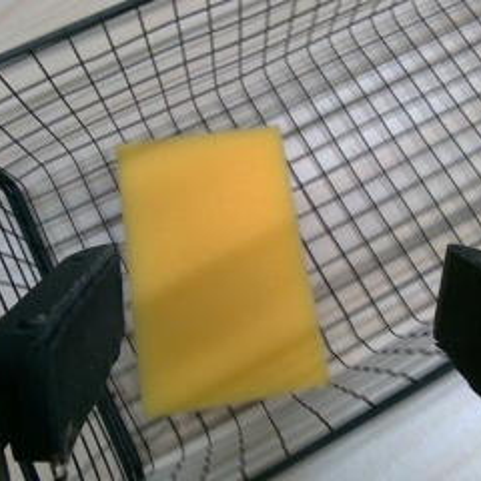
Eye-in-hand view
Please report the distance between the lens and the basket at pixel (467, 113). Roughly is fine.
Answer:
I'd estimate 0.22 m.
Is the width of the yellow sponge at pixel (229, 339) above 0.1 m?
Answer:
no
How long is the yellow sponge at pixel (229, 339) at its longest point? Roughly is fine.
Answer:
Looks like 0.11 m.
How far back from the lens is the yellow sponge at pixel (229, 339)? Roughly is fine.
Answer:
Estimated at 0.16 m.
